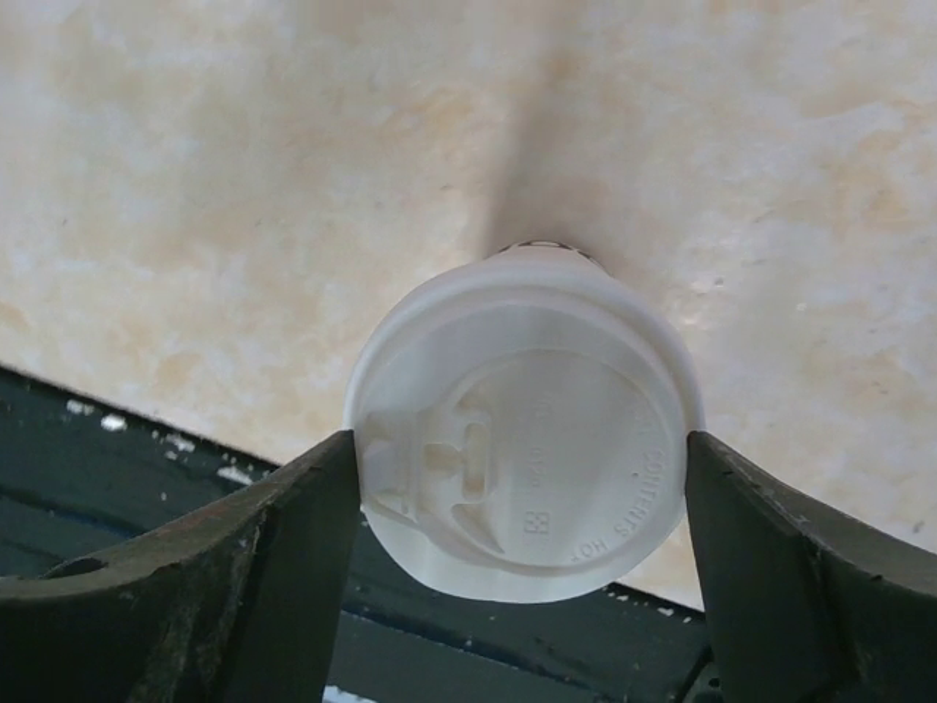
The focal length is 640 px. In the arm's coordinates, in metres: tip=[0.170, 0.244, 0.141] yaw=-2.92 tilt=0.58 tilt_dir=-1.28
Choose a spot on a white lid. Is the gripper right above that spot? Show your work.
White lid: at (521, 410)
Spot straight below the gripper: (525, 443)
Error right in the image: about 0.000 m
Error up in the image: about 0.013 m
Image right, in the arm's axes = (cos(yaw), sin(yaw)) = (cos(-2.92), sin(-2.92)) = (-0.976, -0.220)
Image up, in the arm's axes = (-sin(yaw), cos(yaw)) = (0.220, -0.976)
Move = error right * image right + error up * image up = 0.000 * (-0.976, -0.220) + 0.013 * (0.220, -0.976) = (0.003, -0.013) m
Target = tip + move = (0.170, 0.244) + (0.003, -0.013) = (0.173, 0.231) m
Distance to move = sqrt(0.003^2 + (-0.013)^2) = 0.013 m
Lined up (within 0.02 m)? 0.013 < 0.02, so yes
